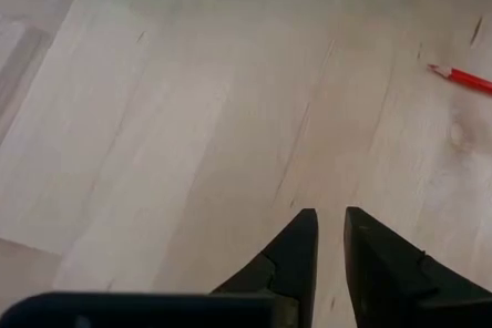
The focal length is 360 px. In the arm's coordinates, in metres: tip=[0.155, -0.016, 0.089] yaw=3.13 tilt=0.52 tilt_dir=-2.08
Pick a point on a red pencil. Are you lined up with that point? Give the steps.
Red pencil: pixel (453, 74)
Spot straight below the gripper: (266, 213)
Offset right in the image ≈ 0.132 m
Offset up in the image ≈ 0.096 m
Image right, in the arm's axes = (cos(yaw), sin(yaw)) = (cos(3.13), sin(3.13)) = (-1.000, 0.012)
Image up, in the arm's axes = (-sin(yaw), cos(yaw)) = (-0.012, -1.000)
Move = offset right · image right + offset up · image up = 0.132 · (-1.000, 0.012) + 0.096 · (-0.012, -1.000) = (-0.133, -0.094) m
Target = tip + move = (0.155, -0.016) + (-0.133, -0.094) = (0.022, -0.110) m
Length of the move = √((-0.133)² + (-0.094)²) = 0.163 m
Lined up (within 0.02 m)? 0.163 ≥ 0.02, so no
